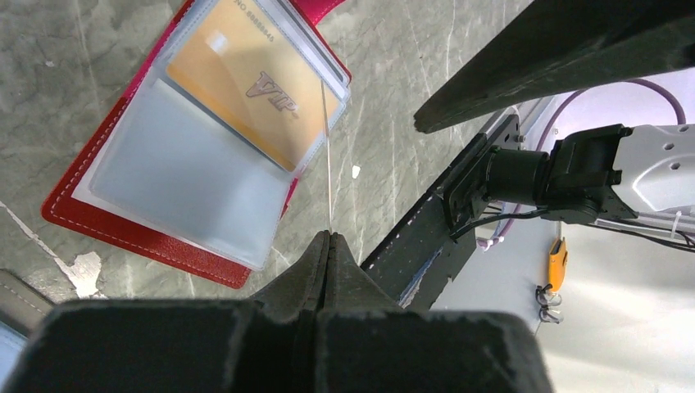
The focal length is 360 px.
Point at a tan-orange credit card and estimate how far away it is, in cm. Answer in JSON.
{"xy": [238, 65], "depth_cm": 17.2}
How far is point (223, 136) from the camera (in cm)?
17.7
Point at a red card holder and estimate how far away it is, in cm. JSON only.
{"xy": [65, 212], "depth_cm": 14.1}
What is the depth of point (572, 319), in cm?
81.1
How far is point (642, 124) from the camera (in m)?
0.548
